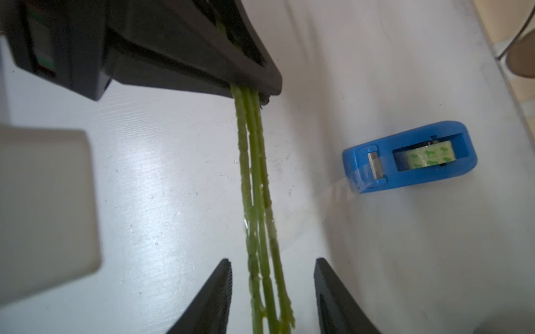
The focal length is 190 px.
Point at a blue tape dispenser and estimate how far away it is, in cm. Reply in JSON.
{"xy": [419, 176], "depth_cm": 18.7}
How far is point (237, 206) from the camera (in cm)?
21.3
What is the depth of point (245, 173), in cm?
8.3
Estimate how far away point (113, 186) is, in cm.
20.8
